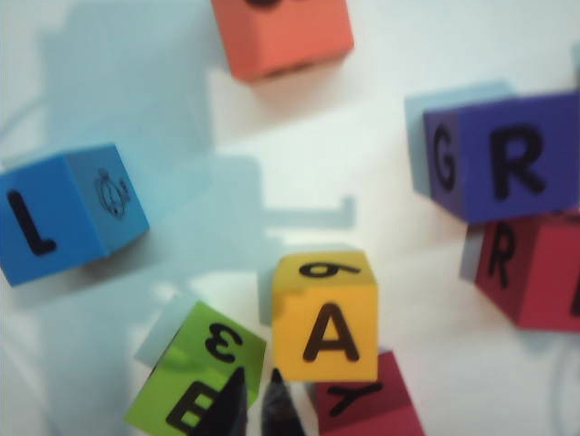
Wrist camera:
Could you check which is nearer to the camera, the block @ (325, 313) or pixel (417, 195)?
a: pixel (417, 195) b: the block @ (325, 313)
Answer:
b: the block @ (325, 313)
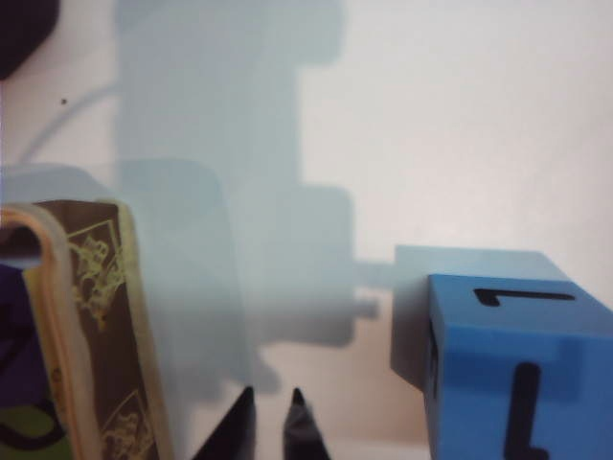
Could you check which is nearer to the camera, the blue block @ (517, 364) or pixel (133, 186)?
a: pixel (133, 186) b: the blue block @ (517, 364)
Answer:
b: the blue block @ (517, 364)
